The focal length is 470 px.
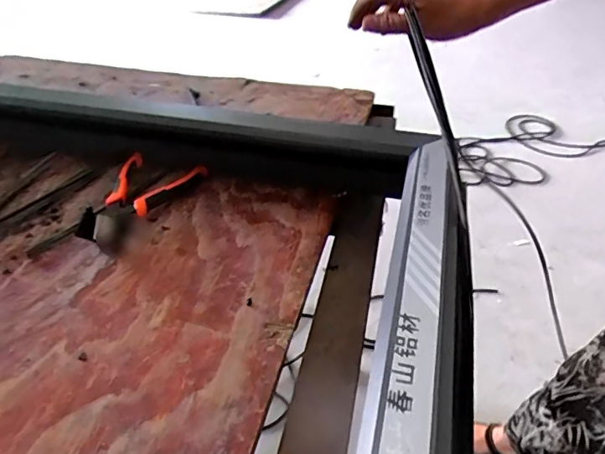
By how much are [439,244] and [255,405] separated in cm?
18.5

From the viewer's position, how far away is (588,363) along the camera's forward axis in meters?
0.65

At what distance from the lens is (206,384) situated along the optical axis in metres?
0.36

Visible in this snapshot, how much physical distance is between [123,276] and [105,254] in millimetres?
36

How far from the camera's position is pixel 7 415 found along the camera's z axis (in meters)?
0.34

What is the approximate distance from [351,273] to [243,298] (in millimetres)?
119

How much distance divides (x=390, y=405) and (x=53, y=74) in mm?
842

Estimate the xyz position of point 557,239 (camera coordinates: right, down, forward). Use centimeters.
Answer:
(90.7, 4.6, 168.2)

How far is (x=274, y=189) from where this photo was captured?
0.57m

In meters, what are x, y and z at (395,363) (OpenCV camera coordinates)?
(0.056, 0.082, 0.284)

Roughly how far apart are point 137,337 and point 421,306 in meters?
0.24

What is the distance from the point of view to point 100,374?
0.37 meters

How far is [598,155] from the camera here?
2.04 meters

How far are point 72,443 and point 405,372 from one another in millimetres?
234

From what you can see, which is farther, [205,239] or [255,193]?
[255,193]

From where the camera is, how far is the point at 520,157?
6.605 feet

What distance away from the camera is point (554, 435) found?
0.76m

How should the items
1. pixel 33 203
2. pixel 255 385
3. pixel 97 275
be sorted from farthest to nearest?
pixel 33 203 → pixel 97 275 → pixel 255 385

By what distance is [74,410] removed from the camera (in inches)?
13.62

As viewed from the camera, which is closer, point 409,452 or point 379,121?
point 409,452

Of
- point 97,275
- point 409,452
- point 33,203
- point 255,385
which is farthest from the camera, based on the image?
point 33,203

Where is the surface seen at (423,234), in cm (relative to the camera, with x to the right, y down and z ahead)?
(9.7, 0.6, 37.7)

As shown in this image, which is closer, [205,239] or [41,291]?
[41,291]
